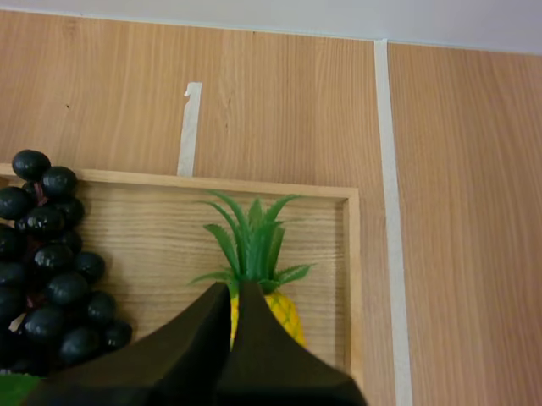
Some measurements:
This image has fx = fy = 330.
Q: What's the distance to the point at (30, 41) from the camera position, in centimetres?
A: I'd say 27.5 centimetres.
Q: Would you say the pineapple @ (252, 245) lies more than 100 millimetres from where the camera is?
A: yes
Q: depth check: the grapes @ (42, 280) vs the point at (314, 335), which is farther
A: The farther one is the point at (314, 335).
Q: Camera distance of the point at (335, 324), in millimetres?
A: It's roughly 227 millimetres from the lens.
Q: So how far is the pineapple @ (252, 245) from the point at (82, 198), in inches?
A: It's about 5.5 inches.
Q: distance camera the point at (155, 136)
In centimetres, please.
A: 26.1 centimetres from the camera.
